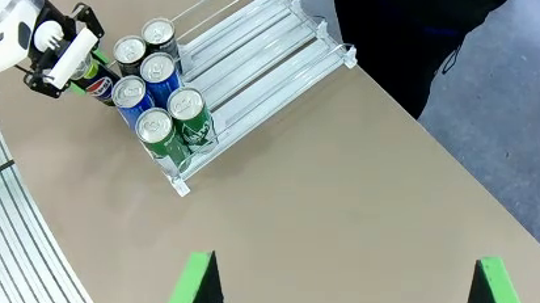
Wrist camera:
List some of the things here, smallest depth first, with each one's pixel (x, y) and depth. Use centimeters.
green soda can: [155, 127]; 60.3 cm
green soda can: [192, 117]; 61.6 cm
blue soda can: [131, 97]; 61.8 cm
blue soda can: [159, 72]; 63.7 cm

